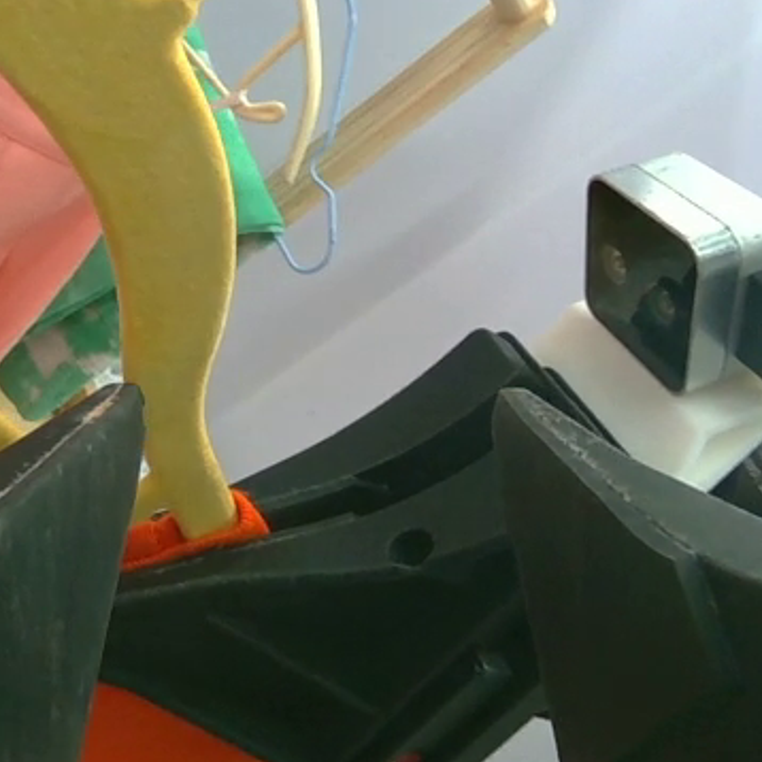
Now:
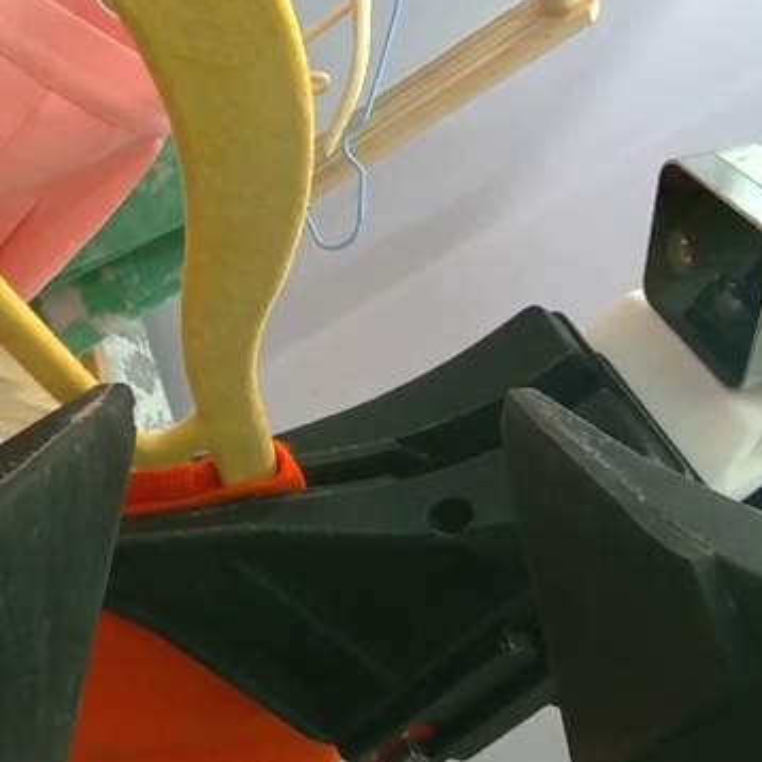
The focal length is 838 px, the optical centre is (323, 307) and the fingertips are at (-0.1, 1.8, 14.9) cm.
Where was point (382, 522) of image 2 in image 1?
[344, 561]
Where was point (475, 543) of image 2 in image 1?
[438, 572]
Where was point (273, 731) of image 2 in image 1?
out of view
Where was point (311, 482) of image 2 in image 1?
[274, 527]
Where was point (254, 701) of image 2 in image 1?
[237, 748]
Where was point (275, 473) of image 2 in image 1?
[236, 522]
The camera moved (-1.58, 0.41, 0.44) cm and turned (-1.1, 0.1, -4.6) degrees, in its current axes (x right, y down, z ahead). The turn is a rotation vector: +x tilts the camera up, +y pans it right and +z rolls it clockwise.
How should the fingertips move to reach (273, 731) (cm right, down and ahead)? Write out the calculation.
Same point in image 1: out of view, so can't triangulate
Depth by eye ~ 19.2 cm
Right of the camera = (x - centre x) * depth / focal length = (273 - 323) * 19.2 / 838 = -1.1 cm
Down from the camera = (y - centre y) * depth / focal length = (731 - 307) * 19.2 / 838 = 9.7 cm
From the fingertips = (right, down, depth) - fingertips = (-1.1, 9.7, 19.2) - (-0.1, 1.8, 14.9) = (-1.0, 7.9, 4.3) cm
Between the fingers? no
